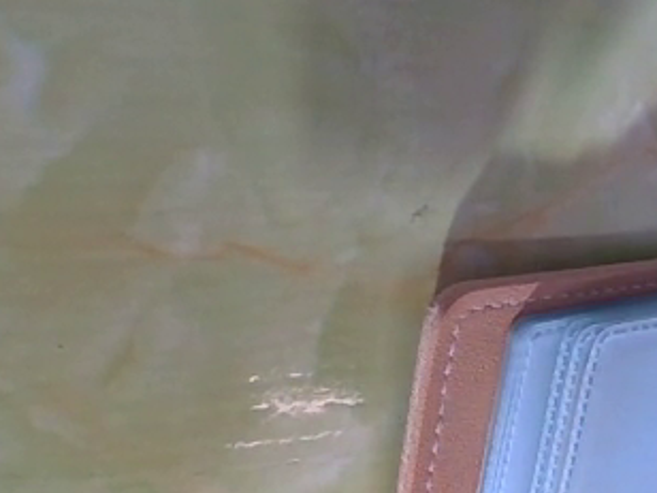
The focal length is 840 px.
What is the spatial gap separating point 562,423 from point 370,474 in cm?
2.8

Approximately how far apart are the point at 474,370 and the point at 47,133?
60 mm

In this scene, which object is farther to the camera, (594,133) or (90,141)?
(594,133)

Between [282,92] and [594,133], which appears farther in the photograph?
[594,133]

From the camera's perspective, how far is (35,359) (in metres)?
0.088

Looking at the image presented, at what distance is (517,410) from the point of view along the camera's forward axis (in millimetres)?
112

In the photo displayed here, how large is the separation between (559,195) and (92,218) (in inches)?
2.47

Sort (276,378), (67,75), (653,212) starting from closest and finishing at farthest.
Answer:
(67,75), (276,378), (653,212)

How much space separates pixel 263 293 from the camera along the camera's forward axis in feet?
0.320

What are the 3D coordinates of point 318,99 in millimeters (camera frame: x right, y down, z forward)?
(-1, -16, 93)

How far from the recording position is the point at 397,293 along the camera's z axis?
0.107 metres

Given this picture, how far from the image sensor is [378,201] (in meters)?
0.101

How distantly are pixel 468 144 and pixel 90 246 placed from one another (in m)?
0.047

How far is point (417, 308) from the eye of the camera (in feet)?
0.359

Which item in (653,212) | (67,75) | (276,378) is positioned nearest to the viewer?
(67,75)

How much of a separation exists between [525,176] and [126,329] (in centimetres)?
5.5

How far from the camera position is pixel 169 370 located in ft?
0.313

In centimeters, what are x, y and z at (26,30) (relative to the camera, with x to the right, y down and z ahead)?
(-2.7, -1.9, 7.8)

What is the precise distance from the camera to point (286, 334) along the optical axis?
0.101 meters

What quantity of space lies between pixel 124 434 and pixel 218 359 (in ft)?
0.044

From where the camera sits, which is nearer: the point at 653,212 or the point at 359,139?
the point at 359,139

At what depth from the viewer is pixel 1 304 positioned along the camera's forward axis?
8.4 centimetres

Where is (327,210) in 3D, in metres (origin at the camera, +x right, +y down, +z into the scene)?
(0.000, -0.004, 0.098)
